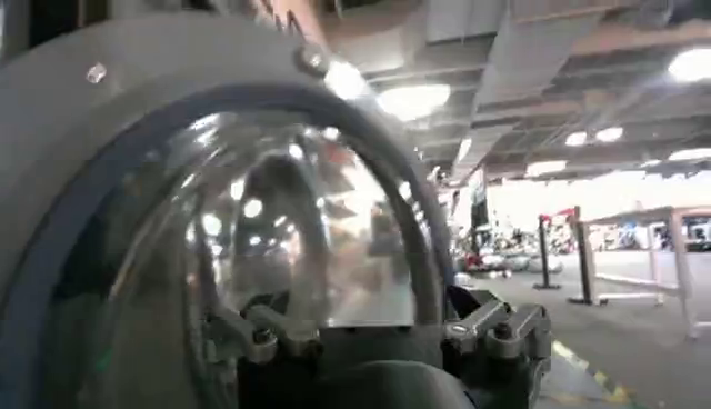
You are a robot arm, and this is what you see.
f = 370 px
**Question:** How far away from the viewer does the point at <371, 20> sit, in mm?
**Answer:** Close to 5606 millimeters.

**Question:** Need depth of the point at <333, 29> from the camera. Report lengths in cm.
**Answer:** That's 577 centimeters.

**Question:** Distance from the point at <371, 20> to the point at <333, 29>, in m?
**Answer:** Looks like 0.62 meters.

